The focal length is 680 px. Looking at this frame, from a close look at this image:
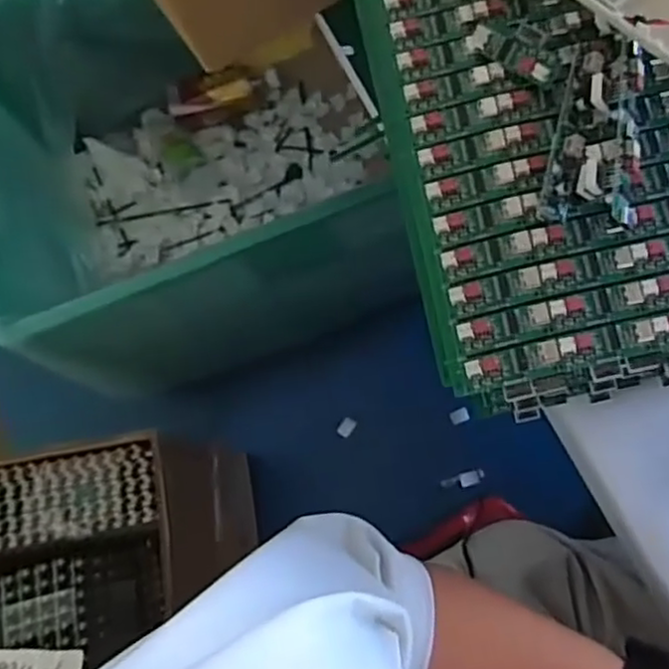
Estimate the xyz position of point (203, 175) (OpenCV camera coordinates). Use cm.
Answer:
(-19.5, -25.6, 116.5)

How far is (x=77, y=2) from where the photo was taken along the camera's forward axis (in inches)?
37.82

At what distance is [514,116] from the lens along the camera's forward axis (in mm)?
286

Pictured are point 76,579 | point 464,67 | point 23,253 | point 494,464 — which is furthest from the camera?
point 494,464

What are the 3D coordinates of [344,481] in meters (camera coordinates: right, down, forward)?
(0.030, 0.251, 1.155)

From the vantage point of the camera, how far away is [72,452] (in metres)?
0.82

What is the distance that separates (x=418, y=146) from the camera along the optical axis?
29.8cm

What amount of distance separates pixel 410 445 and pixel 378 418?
0.07 metres

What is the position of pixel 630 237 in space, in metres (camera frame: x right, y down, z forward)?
(0.124, -0.040, 0.262)

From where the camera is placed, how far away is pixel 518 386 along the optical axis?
267 mm

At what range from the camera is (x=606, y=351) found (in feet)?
0.83

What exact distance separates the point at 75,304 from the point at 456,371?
2.069 ft

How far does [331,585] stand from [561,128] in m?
0.22

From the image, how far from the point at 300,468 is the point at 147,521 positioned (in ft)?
1.29

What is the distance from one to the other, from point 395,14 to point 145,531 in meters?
0.66

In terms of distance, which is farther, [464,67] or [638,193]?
[464,67]

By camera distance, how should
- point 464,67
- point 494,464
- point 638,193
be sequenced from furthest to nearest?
point 494,464 → point 464,67 → point 638,193

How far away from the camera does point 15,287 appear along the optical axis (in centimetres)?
88.0

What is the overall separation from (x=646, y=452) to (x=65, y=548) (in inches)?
26.46

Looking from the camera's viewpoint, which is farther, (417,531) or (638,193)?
(417,531)

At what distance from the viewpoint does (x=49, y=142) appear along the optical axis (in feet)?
3.64

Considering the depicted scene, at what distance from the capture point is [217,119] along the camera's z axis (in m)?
1.20

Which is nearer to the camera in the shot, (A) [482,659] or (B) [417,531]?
(A) [482,659]
